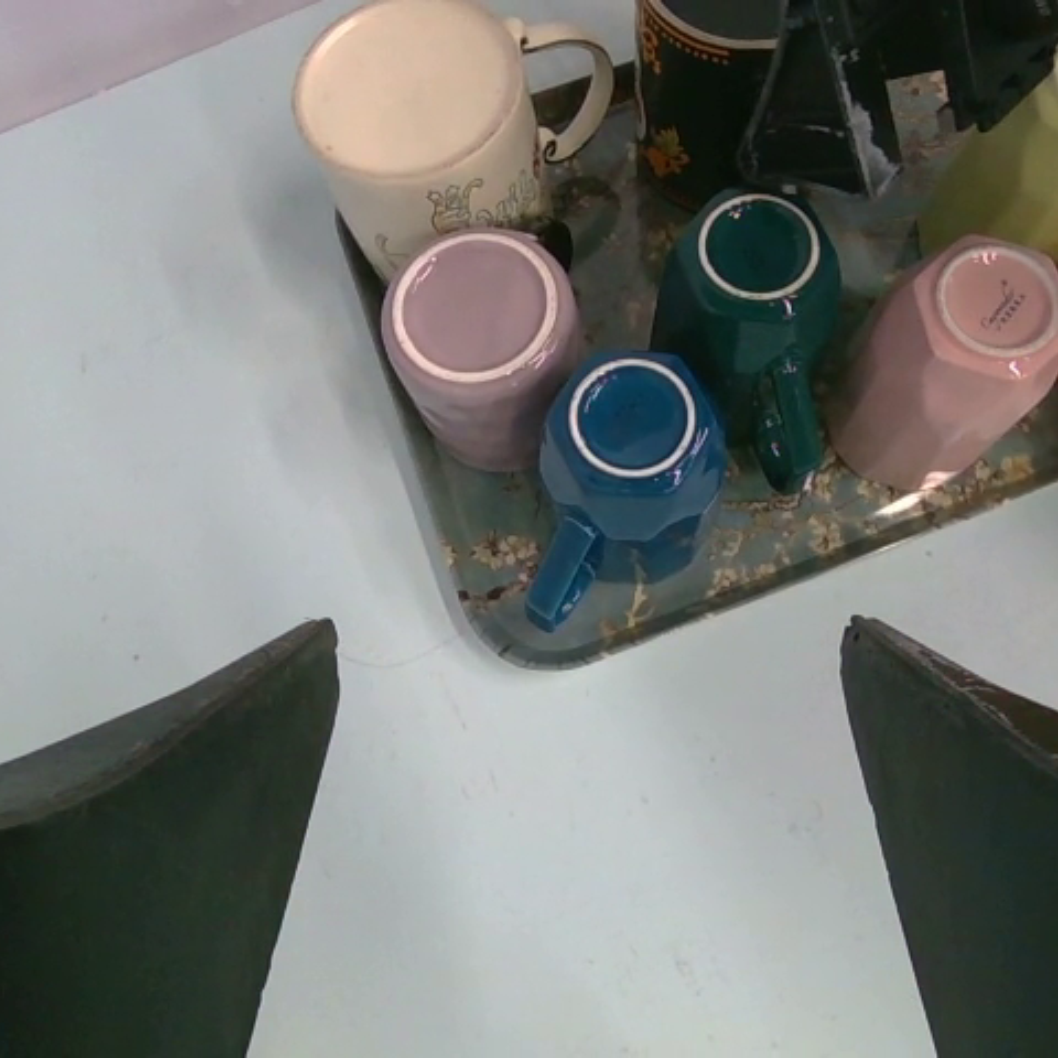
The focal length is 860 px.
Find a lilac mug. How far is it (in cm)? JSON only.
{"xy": [481, 320], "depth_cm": 36.2}
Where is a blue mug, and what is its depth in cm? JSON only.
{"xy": [631, 439], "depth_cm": 31.7}
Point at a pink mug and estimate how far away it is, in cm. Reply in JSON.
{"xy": [966, 342], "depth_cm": 32.1}
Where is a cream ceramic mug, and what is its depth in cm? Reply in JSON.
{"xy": [411, 100], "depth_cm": 36.4}
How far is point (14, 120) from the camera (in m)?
0.514
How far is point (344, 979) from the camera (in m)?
0.378
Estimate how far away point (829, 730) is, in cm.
39.8
